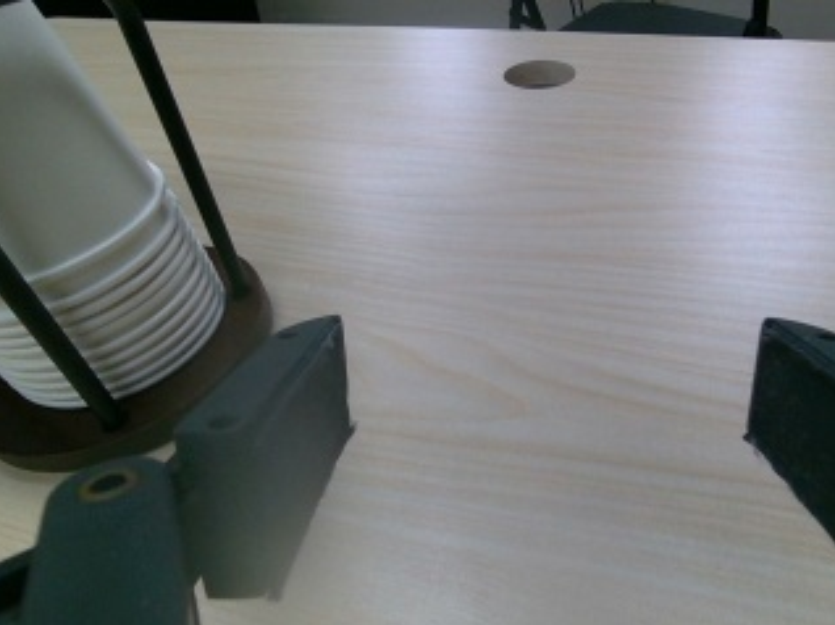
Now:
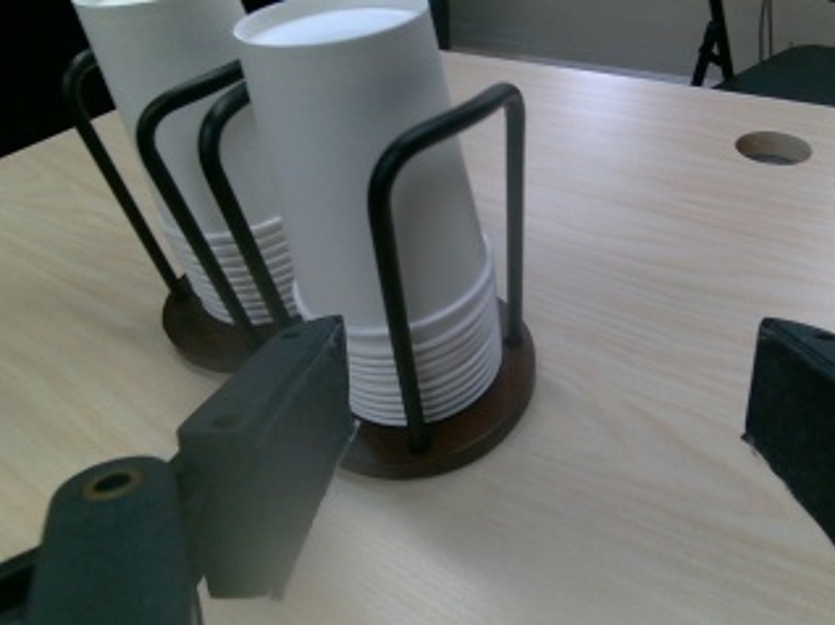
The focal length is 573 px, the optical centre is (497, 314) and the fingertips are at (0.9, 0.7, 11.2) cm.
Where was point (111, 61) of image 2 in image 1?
out of view
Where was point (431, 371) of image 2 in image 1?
[95, 333]
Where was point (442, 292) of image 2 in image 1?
[71, 231]
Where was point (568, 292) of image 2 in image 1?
[312, 236]
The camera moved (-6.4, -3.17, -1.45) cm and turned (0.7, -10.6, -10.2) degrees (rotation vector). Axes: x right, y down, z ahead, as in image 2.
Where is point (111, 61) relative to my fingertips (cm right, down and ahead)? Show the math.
Match in image 1: out of view, so can't triangulate
Depth by eye ≈ 20.3 cm
Right of the camera ≈ -13.8 cm
Down from the camera ≈ -9.1 cm
From the fingertips = (right, down, depth) - fingertips = (-13.8, -9.1, 20.3) - (0.9, 0.7, 11.2) = (-14.7, -9.8, 9.1) cm
Between the fingers? no
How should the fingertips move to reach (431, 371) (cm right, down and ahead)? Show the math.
Match in image 1: (95, 333)
Lens distortion: small
With the camera's turn undone = (95, 333) rotated by (-0.7, 10.6, 10.2) degrees = (238, 282)
Shift in x = 238 - 431 = -193 px
Pixels from centre = 238 - 497 = -259 px
Depth = (focal length * move right - pixels from centre * move ahead) / shift = (573 * (-6.4) - (-259) * (-1.45)) / (-193) = (-3667.2 - 375.55) / (-193) = -4042.75 / (-193) = 20.9 cm
Right of the camera = (x - centre x) * depth / focal length = (431 - 497) * 20.9 / 573 = -2.4 cm
Down from the camera = (y - centre y) * depth / focal length = (371 - 314) * 20.9 / 573 = 2.1 cm
From the fingertips = (right, down, depth) - fingertips = (-2.4, 2.1, 20.9) - (0.9, 0.7, 11.2) = (-3.3, 1.4, 9.7) cm
Between the fingers? no
